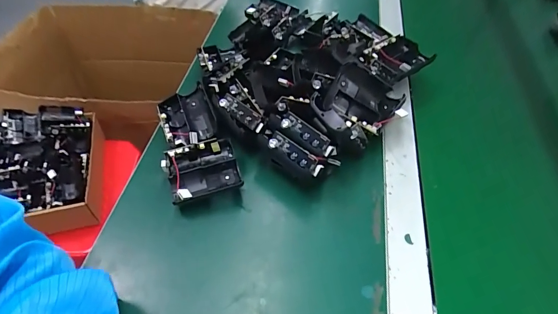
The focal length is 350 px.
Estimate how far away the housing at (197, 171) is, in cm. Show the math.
Edges: (168, 179), (236, 158)
Physical span ≈ 8.1 cm
Span in the image = √((236 - 168)² + (179 - 158)²) = 71 px
Distance = focal length × physical span / span in the image = 350 × 8.1 / 71 = 39.9 cm
